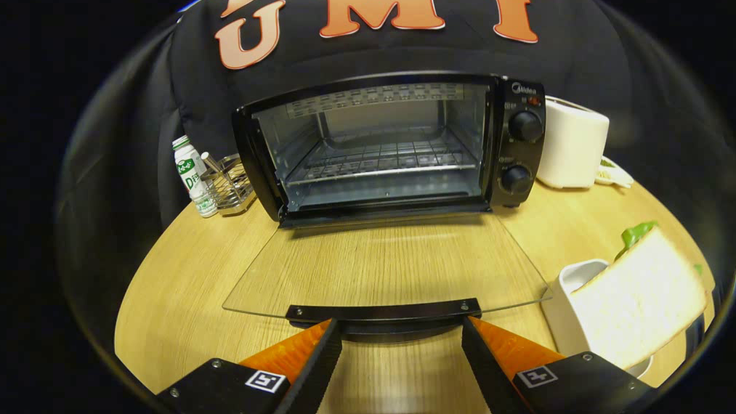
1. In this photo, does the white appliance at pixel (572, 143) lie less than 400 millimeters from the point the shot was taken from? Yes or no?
yes
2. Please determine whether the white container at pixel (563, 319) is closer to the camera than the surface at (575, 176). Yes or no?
yes
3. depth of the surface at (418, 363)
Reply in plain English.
That's 138 millimeters.
